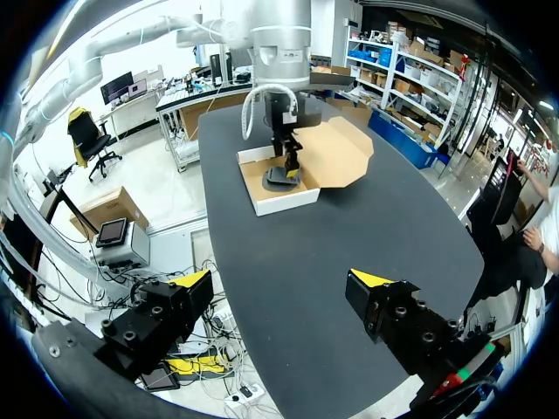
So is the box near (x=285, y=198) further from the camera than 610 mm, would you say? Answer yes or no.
no
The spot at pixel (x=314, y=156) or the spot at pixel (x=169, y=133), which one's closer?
the spot at pixel (x=314, y=156)
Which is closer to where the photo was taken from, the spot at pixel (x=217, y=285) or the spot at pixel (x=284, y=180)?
the spot at pixel (x=284, y=180)
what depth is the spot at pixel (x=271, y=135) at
613 mm
